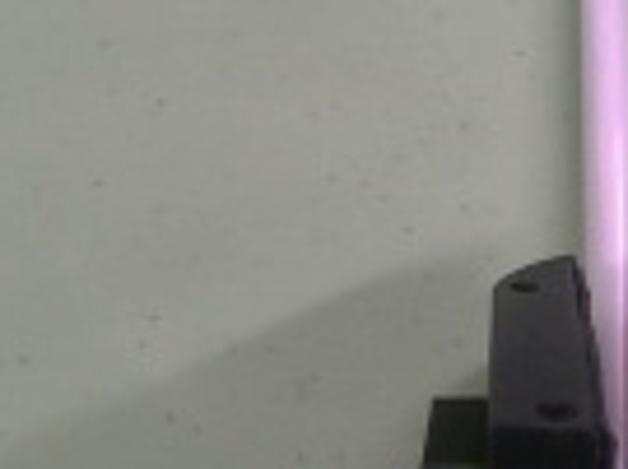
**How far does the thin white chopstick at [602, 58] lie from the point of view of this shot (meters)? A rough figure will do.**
That's 0.12m.

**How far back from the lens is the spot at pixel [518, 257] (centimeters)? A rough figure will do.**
Roughly 11cm.

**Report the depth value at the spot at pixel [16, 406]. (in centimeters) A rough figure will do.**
Around 11cm.

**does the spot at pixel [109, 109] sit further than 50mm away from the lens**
yes

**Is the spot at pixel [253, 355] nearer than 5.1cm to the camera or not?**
no

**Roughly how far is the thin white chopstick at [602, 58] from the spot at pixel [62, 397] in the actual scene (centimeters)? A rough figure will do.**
It's about 7cm.

